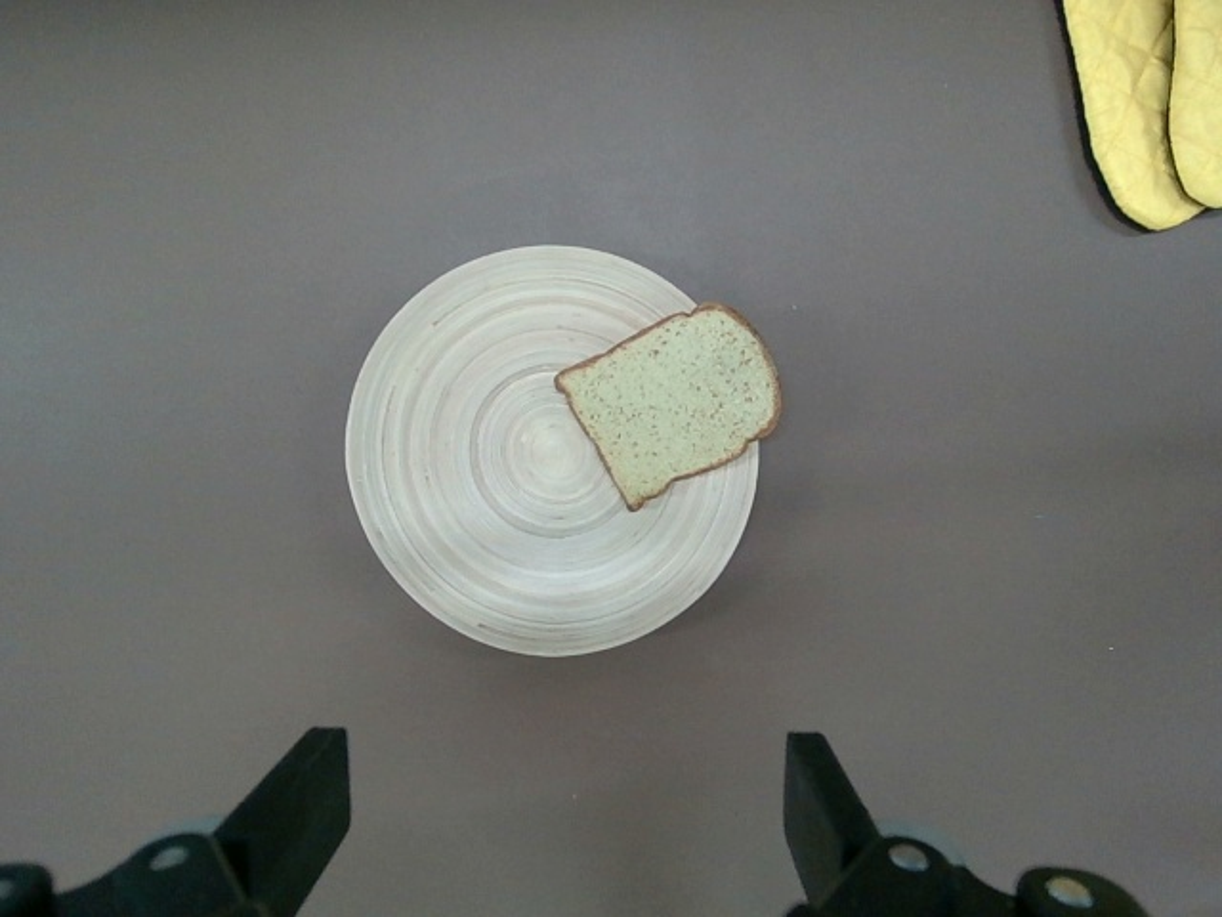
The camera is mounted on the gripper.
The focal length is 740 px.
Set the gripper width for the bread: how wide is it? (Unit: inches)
about 5.6 in
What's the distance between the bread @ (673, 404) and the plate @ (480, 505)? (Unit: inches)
about 6.6 in
